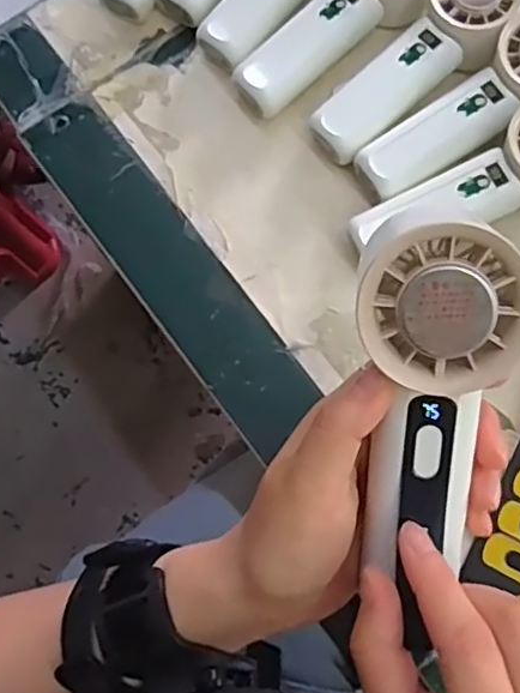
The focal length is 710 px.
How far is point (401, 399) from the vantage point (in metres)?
0.242

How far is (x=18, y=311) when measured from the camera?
1.229 meters

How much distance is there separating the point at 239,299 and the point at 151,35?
0.204 meters

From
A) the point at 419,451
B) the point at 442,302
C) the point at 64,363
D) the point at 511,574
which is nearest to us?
the point at 442,302

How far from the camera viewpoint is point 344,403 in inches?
9.55

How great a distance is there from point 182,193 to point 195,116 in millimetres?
57

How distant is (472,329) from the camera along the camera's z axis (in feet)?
0.717

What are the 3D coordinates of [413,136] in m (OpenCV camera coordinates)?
(0.093, -0.127, 0.410)

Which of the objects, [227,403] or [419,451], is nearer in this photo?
[419,451]

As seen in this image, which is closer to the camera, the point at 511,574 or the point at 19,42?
the point at 511,574

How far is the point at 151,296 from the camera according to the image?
1.412 ft

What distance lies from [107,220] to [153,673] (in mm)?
258

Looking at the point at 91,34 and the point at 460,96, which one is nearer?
the point at 460,96

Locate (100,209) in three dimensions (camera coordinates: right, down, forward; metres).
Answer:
(-0.099, -0.087, 0.445)

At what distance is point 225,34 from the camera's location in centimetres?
43.7

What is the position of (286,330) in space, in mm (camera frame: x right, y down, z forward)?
(17, -10, 417)

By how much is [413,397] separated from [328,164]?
0.237 metres

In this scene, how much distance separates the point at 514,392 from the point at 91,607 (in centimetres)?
24.3

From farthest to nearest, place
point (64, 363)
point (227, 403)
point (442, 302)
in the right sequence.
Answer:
point (64, 363) → point (227, 403) → point (442, 302)

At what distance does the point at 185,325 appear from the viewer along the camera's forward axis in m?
0.423

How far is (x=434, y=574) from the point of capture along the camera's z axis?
0.234m

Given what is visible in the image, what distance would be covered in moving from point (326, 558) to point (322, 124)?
0.865 feet

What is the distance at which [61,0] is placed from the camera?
495 mm
